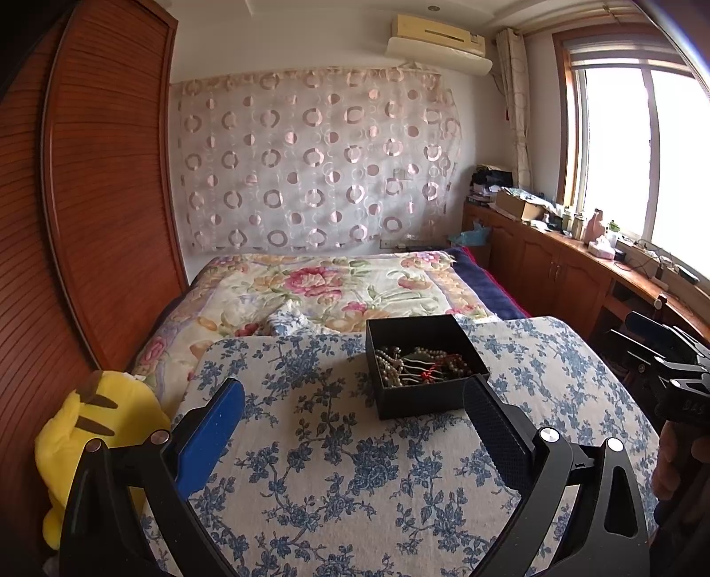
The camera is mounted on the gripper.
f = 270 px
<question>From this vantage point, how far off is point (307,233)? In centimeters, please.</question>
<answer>212.2 cm</answer>
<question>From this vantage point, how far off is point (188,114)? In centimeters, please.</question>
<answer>144.8 cm</answer>
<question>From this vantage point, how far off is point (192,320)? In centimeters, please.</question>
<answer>82.5 cm</answer>
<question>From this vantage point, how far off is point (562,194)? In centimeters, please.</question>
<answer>145.5 cm</answer>
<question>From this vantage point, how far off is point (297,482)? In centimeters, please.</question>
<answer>22.4 cm</answer>
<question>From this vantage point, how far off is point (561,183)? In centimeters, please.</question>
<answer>143.7 cm</answer>
